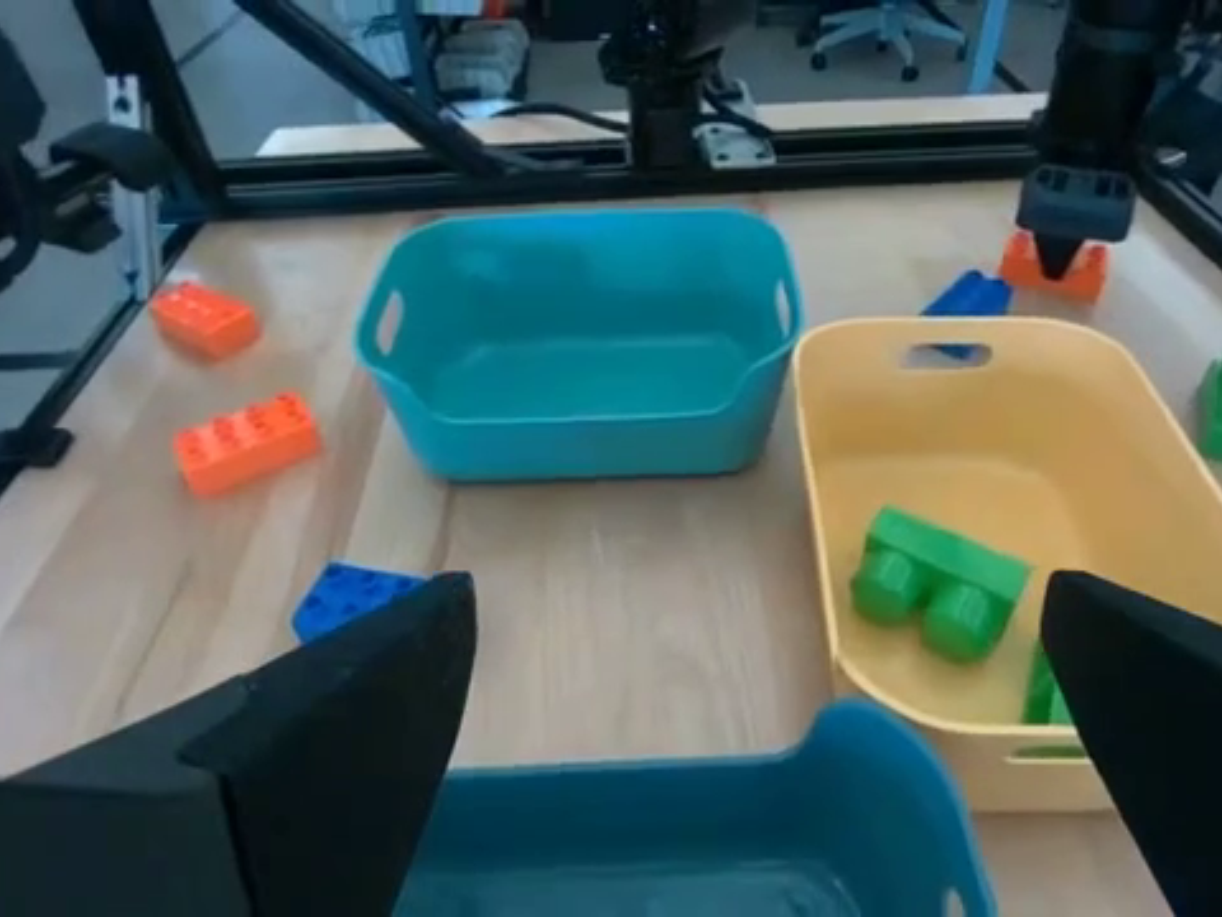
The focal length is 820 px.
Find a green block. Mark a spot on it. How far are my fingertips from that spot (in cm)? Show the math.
Where the fingertips would meet: pixel (761, 600), depth ≈ 10.9 cm
Green block: pixel (927, 571), depth ≈ 31.8 cm
Ahead = object depth − fingertip depth = 31.8 − 10.9 = 20.9 cm
Right of the fingertips ≈ 8.5 cm
Down from the fingertips ≈ 2.5 cm
Total distance = √(ahead² + right² + down²) = √(20.9² + 8.5² + 2.5²) = 22.7 cm
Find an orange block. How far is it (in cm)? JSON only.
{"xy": [260, 436], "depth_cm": 40.0}
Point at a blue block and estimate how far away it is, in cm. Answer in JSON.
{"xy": [352, 589], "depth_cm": 32.8}
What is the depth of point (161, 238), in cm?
59.4
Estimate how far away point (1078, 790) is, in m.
0.25
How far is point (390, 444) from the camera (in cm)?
42.2
